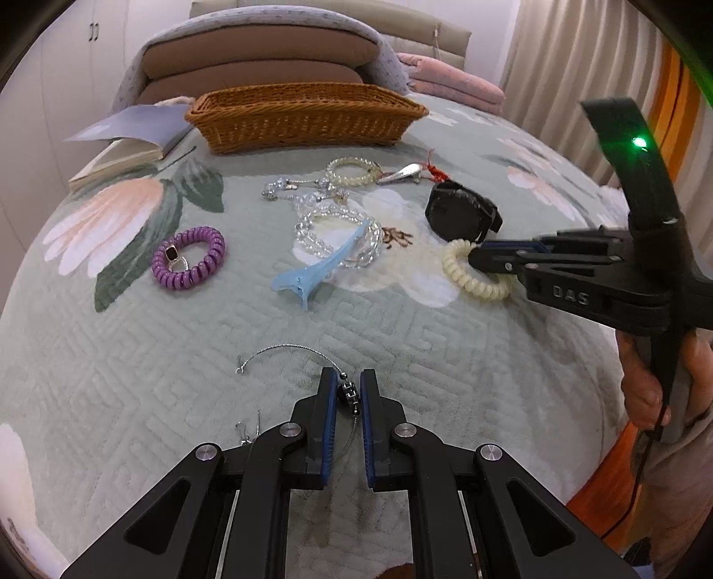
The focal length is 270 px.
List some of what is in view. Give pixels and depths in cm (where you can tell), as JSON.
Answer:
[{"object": "thin silver wire bangle", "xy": [284, 350]}, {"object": "open book", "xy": [124, 143]}, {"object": "pearl bracelet", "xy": [351, 172]}, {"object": "wicker basket", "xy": [302, 118], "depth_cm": 24.3}, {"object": "small silver earring", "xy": [243, 430], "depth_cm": 10.0}, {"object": "purple coil tie", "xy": [189, 258]}]

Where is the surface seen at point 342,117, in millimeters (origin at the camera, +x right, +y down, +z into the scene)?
(-10, -206, 253)

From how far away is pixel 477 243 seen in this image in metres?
0.202

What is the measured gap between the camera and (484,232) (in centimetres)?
19.3

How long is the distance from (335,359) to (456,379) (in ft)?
0.206

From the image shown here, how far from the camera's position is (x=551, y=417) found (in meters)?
0.120

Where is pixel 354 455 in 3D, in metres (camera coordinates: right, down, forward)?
(0.002, 0.063, 0.102)

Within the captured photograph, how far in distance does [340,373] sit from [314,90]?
43.4 centimetres

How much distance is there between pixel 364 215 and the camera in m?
0.203

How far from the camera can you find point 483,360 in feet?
0.456

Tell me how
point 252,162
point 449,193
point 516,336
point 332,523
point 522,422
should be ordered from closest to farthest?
point 332,523 < point 522,422 < point 516,336 < point 449,193 < point 252,162

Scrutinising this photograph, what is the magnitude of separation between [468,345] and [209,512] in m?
0.143

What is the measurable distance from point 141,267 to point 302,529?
0.178 meters

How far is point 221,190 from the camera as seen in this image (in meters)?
0.206

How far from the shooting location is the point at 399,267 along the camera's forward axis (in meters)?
0.173

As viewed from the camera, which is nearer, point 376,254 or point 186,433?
point 186,433

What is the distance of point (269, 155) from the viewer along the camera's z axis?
260 millimetres

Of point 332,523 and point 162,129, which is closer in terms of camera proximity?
point 332,523
